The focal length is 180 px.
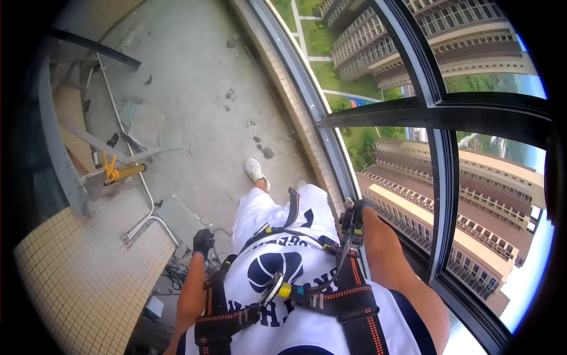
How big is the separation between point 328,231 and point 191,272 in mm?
466

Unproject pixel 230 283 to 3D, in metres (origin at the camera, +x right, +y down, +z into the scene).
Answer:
(-0.085, 0.176, 0.262)

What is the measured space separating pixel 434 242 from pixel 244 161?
50.23 inches

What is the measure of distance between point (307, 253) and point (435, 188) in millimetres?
383

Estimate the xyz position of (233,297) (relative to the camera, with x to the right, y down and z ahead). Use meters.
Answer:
(-0.074, 0.185, 0.235)

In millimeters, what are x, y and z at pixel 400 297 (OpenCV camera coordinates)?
(165, 162, 169)

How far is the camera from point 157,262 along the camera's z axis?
111.0cm

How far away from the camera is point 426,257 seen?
0.559 m

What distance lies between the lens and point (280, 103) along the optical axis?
126.3cm

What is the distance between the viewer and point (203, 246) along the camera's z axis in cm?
62.2

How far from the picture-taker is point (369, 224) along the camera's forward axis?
1.721 ft

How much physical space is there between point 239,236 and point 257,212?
0.116 meters

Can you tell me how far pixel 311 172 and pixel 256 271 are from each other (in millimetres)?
1196

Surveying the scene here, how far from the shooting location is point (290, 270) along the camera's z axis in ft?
0.941

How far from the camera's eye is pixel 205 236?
65.5 centimetres

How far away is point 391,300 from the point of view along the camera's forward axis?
6.66 inches

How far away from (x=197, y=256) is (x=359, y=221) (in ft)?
2.099

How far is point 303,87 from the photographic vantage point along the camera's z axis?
1042mm
